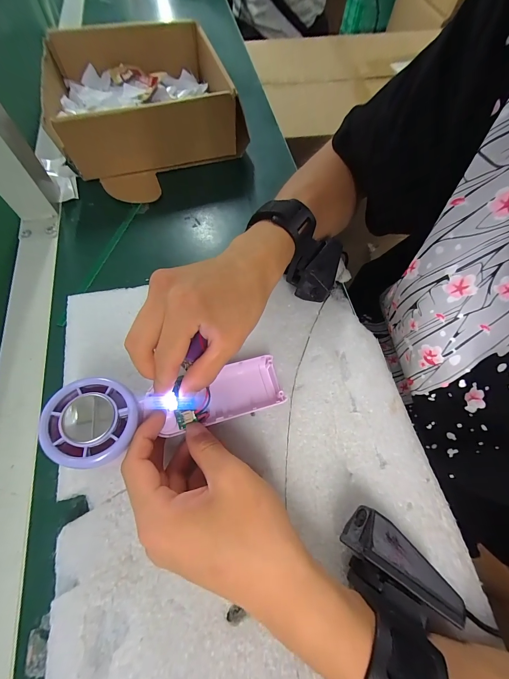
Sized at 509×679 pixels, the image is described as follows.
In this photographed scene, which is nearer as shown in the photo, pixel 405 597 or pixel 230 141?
pixel 405 597

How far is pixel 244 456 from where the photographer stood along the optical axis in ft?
0.729

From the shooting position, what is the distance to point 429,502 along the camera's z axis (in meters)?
0.212

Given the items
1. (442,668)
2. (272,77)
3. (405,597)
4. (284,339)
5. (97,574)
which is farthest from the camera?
(272,77)

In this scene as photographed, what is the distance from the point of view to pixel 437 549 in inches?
7.82

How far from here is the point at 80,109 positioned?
359mm

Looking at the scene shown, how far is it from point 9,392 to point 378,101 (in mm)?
424

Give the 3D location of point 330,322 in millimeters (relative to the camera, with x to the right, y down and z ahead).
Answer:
(75, -16, 273)

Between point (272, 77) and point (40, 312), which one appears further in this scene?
point (272, 77)

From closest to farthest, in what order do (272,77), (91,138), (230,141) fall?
(91,138) < (230,141) < (272,77)

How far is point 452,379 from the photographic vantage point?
21.7 centimetres

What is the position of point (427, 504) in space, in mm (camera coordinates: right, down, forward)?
(131, 125, 212)

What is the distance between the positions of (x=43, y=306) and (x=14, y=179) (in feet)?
0.435

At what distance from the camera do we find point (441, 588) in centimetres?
16.7

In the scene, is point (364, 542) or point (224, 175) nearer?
point (364, 542)

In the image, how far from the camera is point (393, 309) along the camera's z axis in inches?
10.10

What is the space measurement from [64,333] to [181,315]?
0.161 metres

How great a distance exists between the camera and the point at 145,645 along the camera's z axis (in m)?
0.173

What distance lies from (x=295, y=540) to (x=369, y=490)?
0.300 feet

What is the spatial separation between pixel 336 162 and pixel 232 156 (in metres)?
0.159

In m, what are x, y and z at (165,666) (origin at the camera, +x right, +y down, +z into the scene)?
(-0.054, 0.198, 0.169)

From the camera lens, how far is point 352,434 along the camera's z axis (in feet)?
0.749

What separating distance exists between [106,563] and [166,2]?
40.49 inches
